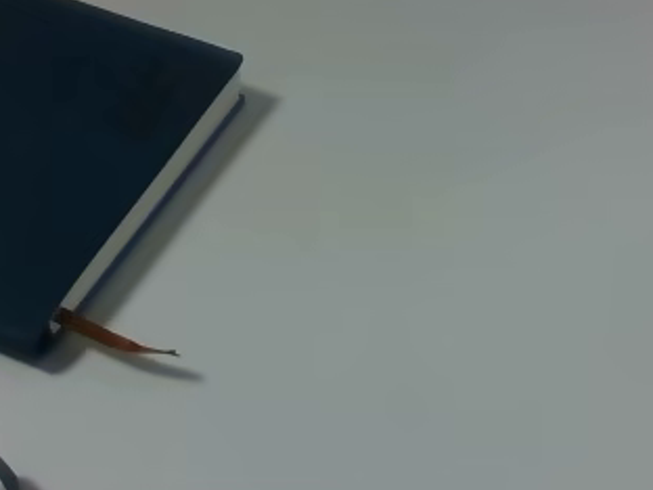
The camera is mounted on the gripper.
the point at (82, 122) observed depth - 20 inches
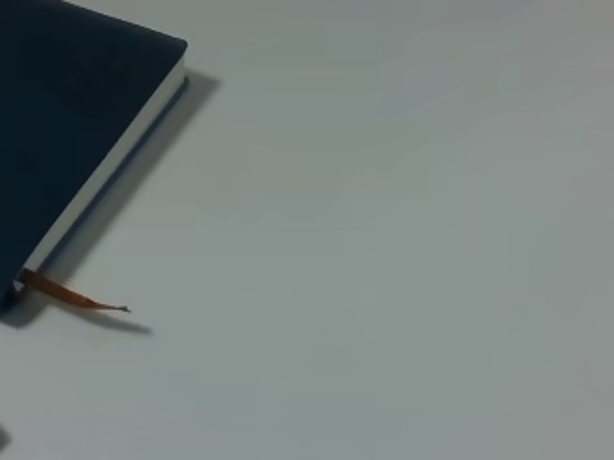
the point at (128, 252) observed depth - 18 inches
